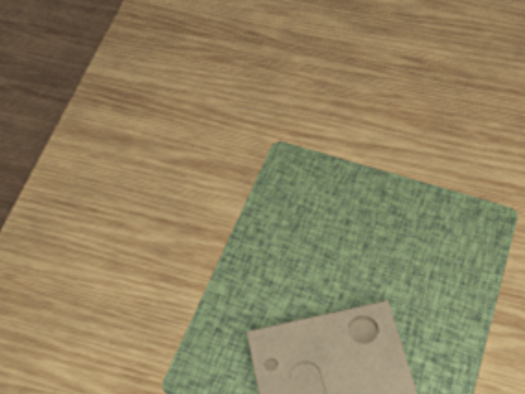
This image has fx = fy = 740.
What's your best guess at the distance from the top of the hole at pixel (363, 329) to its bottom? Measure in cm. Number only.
1.0
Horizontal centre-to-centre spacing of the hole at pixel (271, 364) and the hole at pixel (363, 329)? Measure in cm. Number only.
9.9
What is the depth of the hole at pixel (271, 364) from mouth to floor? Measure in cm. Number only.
0.7
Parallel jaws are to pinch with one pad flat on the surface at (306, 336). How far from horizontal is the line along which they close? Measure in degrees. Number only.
90
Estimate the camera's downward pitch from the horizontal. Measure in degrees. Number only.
58
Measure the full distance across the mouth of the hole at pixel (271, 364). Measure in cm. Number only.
1.3
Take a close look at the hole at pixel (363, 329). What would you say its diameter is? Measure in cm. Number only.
3.1
